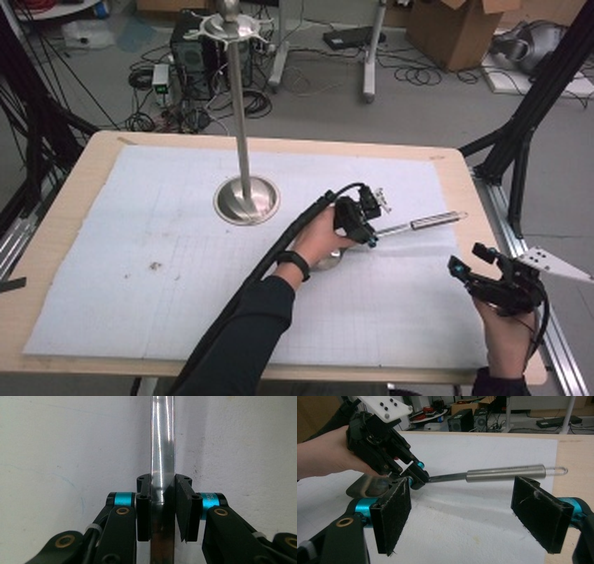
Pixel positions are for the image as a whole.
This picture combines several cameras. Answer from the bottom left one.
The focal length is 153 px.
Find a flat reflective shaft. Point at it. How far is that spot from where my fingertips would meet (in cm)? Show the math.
Where the fingertips would meet: pixel (161, 490), depth ≈ 11.4 cm
Flat reflective shaft: pixel (161, 448), depth ≈ 9.5 cm
Ahead = object depth − fingertip depth = 9.5 − 11.4 = -1.9 cm
Right of the fingertips ≈ -0.2 cm
Down from the fingertips ≈ -2.7 cm
Distance = √(ahead² + right² + down²) = √((-1.9)² + (-0.2)² + (-2.7)²) = 3.3 cm
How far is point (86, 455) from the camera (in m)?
0.141
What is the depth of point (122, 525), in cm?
5.6
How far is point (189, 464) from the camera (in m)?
0.137
